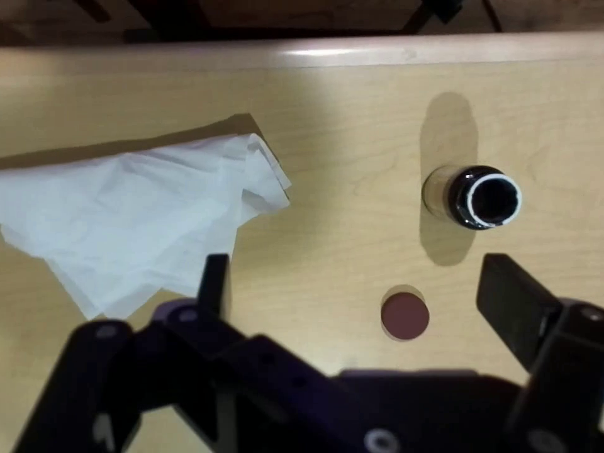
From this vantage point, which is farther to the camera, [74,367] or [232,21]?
[232,21]

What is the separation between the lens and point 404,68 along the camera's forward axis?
391mm

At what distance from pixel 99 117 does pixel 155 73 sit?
0.201 feet

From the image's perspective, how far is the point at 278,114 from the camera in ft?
1.28

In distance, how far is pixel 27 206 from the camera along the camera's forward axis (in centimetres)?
37.2

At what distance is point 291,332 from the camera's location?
1.371 ft

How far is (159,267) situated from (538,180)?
0.33m

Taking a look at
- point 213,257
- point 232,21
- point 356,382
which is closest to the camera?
point 356,382

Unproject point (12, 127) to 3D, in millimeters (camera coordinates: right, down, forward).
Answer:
(-250, -86, 383)

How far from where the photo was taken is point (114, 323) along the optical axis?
4.27 inches

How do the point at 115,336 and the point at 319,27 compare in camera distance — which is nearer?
the point at 115,336

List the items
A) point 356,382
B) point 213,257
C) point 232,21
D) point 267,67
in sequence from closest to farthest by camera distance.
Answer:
point 356,382 → point 213,257 → point 267,67 → point 232,21

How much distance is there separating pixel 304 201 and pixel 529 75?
0.695 ft

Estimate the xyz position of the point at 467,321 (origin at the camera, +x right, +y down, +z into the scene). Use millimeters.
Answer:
(147, 85, 423)

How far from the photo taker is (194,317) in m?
0.11

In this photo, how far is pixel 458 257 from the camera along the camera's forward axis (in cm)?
41.4

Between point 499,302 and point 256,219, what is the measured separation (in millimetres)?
273

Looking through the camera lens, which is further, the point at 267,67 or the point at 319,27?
the point at 319,27

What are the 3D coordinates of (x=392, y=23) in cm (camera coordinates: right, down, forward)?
(22.1, -49.8, 115.1)

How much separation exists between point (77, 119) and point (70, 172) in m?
0.05

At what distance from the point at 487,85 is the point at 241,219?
232 mm

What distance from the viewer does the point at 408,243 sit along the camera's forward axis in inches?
16.17

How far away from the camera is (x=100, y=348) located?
99mm
